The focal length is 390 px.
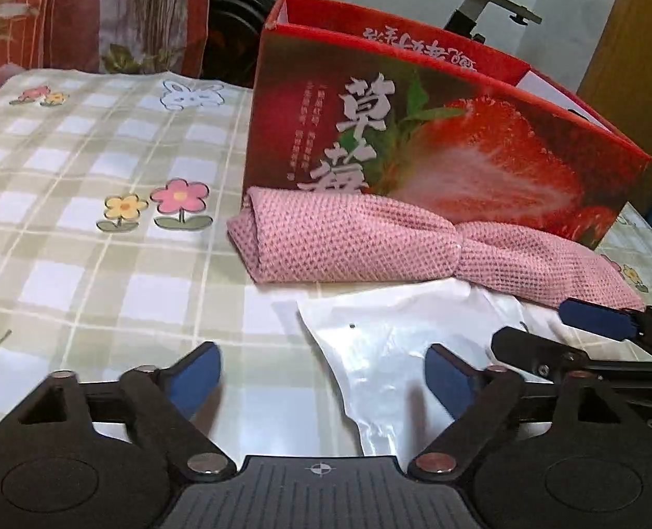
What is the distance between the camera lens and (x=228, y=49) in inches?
36.97

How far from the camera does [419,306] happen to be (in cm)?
22.6

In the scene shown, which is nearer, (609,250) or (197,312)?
(197,312)

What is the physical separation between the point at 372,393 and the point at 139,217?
0.181m

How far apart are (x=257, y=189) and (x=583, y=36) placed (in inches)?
37.20

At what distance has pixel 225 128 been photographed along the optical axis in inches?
13.40

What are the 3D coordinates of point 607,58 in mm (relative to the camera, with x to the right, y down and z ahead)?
(542, -393, 521)

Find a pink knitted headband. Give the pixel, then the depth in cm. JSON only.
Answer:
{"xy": [381, 244], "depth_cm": 21.9}

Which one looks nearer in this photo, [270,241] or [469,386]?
[469,386]

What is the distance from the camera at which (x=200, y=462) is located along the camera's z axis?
0.060 m

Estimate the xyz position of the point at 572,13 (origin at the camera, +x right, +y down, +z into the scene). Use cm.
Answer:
(65.3, -66.0, 70.9)

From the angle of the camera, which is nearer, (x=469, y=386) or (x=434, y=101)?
(x=469, y=386)

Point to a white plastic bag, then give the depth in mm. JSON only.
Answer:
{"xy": [396, 352], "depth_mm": 193}

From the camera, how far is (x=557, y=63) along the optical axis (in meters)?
0.780

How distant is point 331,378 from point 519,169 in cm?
17.9

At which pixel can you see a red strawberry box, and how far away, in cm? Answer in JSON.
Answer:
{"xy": [438, 135], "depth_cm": 21.4}

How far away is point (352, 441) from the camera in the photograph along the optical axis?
6.41 inches

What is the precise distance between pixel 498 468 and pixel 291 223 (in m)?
0.171

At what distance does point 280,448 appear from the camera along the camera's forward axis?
154mm

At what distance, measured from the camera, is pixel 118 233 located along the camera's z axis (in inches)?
8.62
